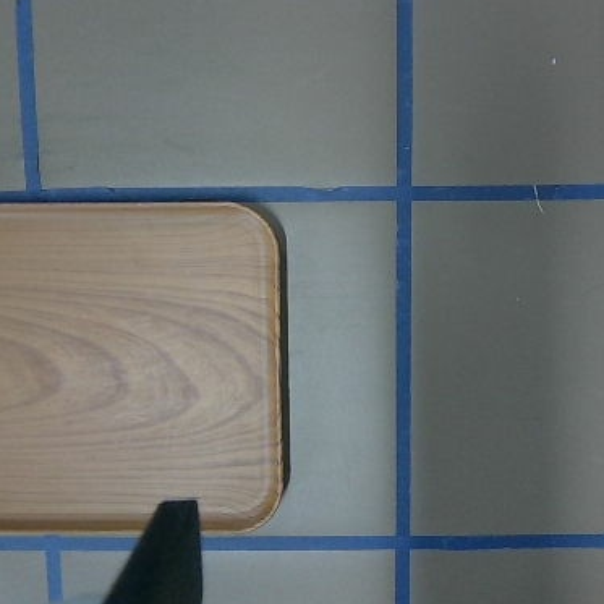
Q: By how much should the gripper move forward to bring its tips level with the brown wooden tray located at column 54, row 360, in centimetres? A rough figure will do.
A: 34 cm
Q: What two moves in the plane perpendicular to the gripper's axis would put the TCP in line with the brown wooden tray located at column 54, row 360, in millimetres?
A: left: 223 mm; down: 57 mm
